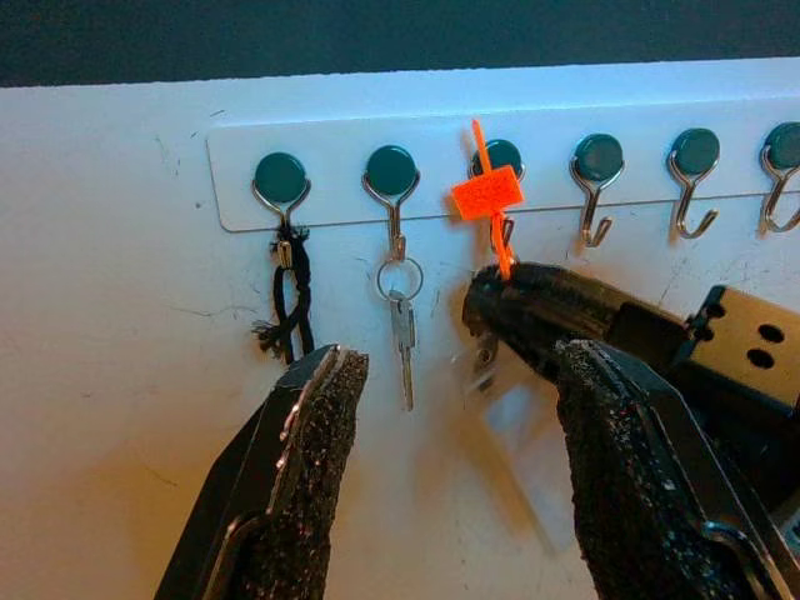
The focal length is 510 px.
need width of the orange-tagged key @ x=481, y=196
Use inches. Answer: 0.6 in
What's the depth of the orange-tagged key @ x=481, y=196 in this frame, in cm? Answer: 19.2 cm
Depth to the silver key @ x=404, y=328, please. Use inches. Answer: 8.2 in
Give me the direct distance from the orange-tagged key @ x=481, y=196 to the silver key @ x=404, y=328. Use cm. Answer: 6.0 cm
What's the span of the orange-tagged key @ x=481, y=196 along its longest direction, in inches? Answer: 0.9 in
